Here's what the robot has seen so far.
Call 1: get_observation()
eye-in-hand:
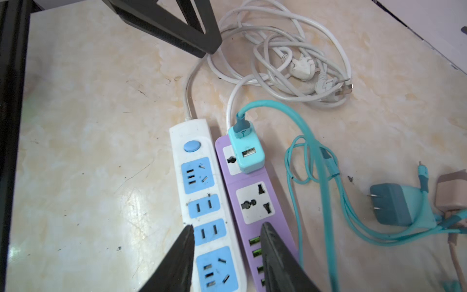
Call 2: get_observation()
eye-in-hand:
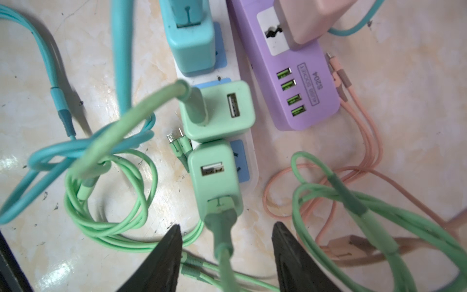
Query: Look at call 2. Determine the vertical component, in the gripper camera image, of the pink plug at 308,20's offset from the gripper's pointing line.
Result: Move 10.3 cm up.
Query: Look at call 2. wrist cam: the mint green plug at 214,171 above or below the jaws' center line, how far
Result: Go 3.0 cm up.
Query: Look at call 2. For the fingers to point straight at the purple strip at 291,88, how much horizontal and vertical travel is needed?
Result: Move 5.5 cm to the right and 6.2 cm up.
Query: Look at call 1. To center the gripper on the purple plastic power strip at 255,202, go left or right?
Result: Right, that's it.
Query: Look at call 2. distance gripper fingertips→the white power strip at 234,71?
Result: Roughly 10.9 cm.
